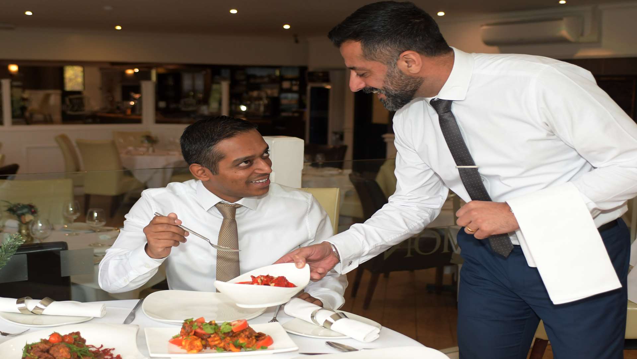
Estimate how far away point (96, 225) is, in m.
2.904
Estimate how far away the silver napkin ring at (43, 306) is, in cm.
139.5
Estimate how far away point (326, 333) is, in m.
1.323
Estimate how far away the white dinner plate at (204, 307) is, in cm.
147.4
